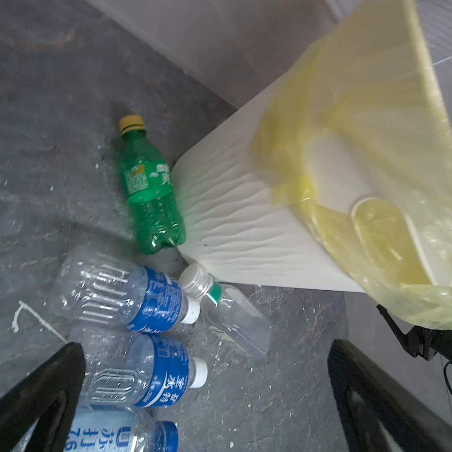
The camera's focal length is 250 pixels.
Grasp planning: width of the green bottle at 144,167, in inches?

About 2.2 inches, judging by the image.

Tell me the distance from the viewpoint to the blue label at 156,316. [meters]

0.264 meters, roughly.

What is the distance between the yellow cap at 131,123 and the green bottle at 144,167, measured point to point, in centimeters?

I'd say 6.1 centimeters.

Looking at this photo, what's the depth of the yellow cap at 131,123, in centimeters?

Approximately 31.2 centimeters.

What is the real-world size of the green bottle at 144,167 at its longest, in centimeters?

Roughly 15.7 centimeters.

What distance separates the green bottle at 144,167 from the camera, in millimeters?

About 292 millimeters.

